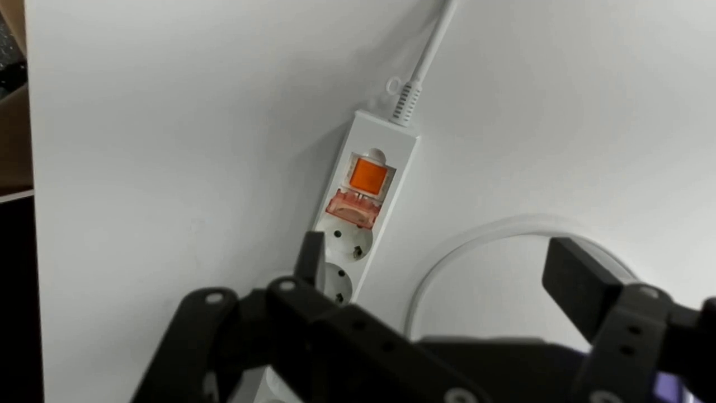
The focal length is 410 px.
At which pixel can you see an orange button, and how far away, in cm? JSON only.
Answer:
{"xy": [368, 177], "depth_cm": 29.2}

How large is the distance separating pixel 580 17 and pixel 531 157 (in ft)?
0.316

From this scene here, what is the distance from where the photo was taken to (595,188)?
0.296m

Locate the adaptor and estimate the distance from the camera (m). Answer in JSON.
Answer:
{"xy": [385, 134], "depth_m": 0.279}

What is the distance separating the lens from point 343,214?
0.956 feet

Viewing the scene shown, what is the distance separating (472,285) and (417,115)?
14.1 cm

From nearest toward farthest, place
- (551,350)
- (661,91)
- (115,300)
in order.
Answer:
(551,350), (661,91), (115,300)

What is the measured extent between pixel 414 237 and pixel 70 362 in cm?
36.7

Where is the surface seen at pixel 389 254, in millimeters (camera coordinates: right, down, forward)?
(24, 41, 331)

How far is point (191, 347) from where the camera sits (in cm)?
9.0

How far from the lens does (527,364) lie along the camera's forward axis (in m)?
0.089

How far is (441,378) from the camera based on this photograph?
74 millimetres

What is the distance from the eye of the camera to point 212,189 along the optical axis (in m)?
0.343

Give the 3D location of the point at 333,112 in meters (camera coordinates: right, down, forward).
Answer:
(-0.021, -0.069, 0.312)

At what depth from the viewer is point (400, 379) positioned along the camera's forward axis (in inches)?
2.87

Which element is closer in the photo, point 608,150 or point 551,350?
point 551,350

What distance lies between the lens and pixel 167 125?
33.6 centimetres

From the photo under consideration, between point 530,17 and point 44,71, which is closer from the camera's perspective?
point 530,17

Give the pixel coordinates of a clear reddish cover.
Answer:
(353, 209)

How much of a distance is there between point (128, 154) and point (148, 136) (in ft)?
0.084
